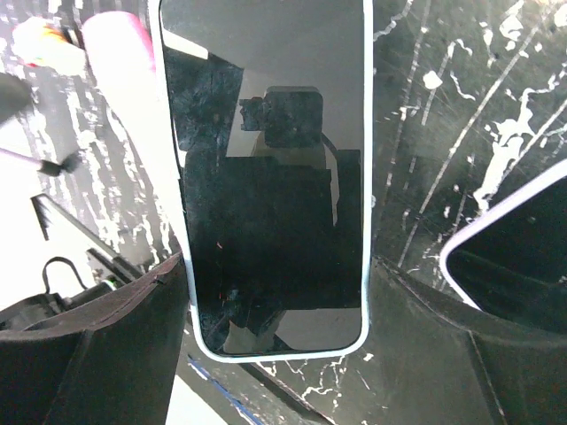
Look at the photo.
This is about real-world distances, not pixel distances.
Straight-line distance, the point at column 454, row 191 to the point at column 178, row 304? I'd say 0.123 m.
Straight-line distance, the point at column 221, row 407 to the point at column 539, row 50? I'd say 0.438 m.
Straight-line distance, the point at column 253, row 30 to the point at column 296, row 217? I'd say 0.064 m.
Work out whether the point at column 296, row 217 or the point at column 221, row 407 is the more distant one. The point at column 221, row 407, it's more distant.
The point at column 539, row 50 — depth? That's 0.116 m.
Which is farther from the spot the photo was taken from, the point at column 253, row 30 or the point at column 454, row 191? The point at column 454, row 191 is farther.
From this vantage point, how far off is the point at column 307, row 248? About 0.133 m.
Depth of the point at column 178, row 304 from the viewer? About 0.125 m.
